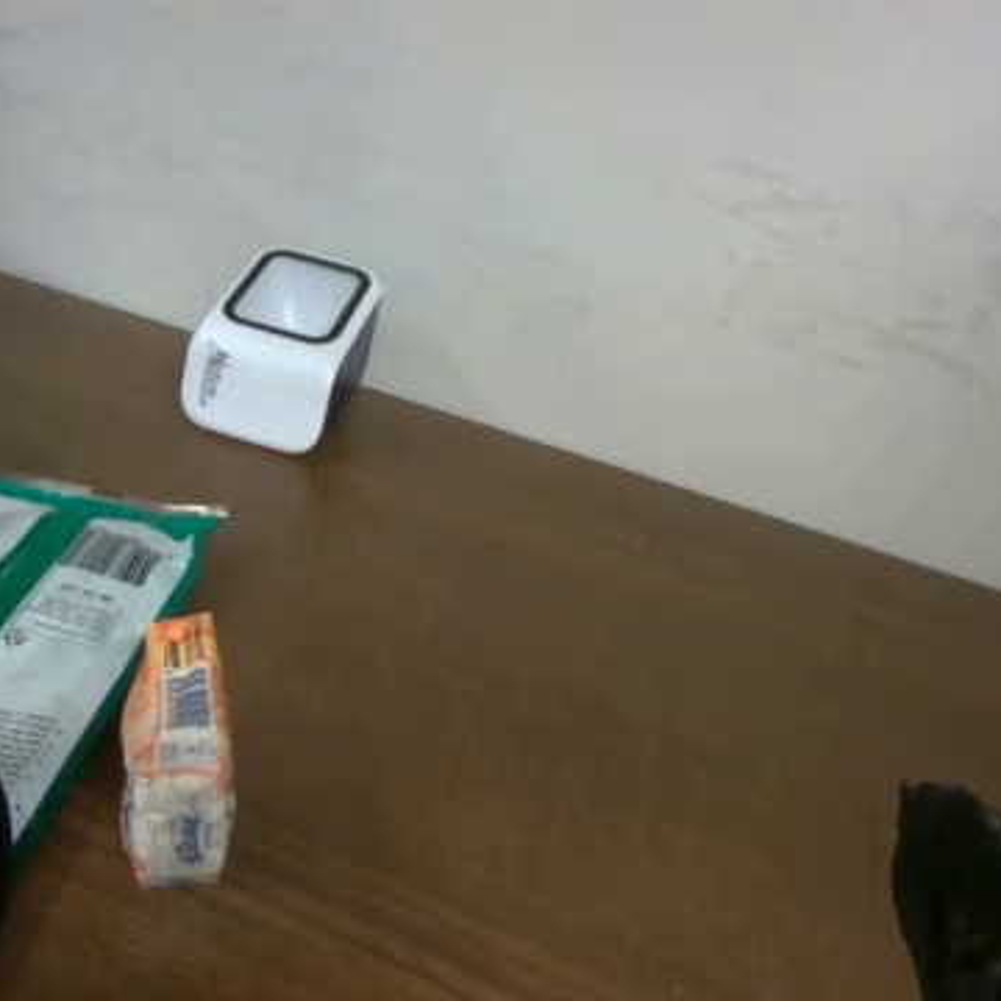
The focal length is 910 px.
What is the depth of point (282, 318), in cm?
55.2
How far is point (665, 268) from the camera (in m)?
0.575
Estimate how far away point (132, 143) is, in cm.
64.3
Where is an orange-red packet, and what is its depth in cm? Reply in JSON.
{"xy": [176, 816], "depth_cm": 26.1}
